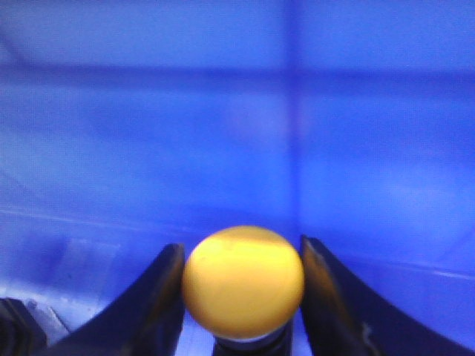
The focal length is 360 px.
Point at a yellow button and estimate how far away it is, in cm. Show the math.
Pixel: (243, 285)
Edges: (182, 282), (303, 282)
Size in pixels = 303 − 182 = 121 px
True size ≈ 3.3 cm
Distance from the camera = focal length × true size / size in pixels = 360 × 3.3 / 121 = 9.8 cm
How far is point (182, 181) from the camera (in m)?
0.136
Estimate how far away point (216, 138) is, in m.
0.106
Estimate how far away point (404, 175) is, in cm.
10.5
